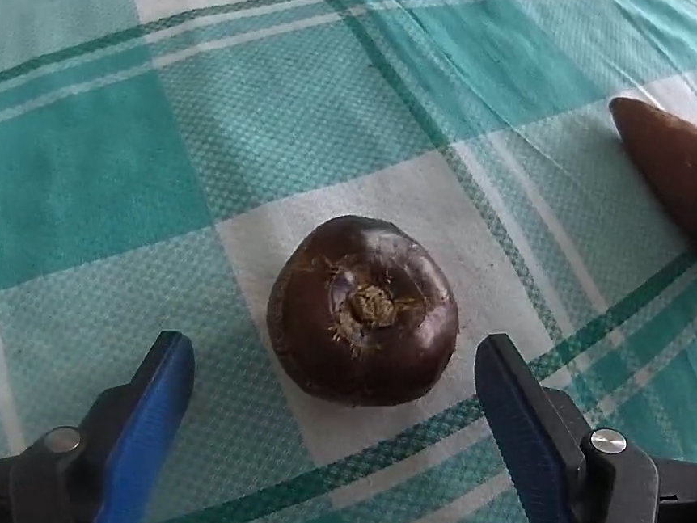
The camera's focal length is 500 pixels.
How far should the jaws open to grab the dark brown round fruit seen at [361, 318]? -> 4.4cm
